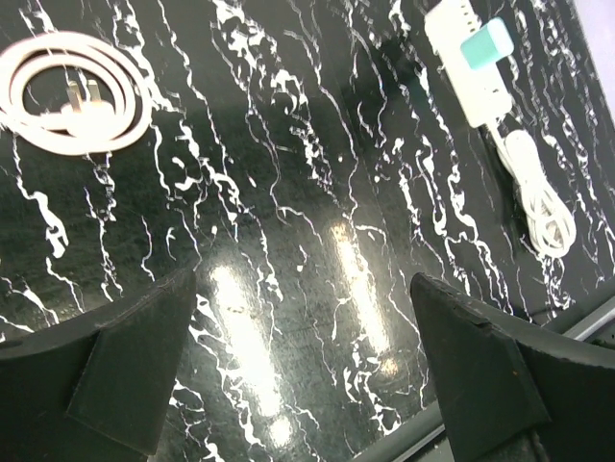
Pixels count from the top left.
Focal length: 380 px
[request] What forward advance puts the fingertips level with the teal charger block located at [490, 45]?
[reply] 36.4 cm.
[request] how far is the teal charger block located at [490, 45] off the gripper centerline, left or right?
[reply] 21.0 cm right.
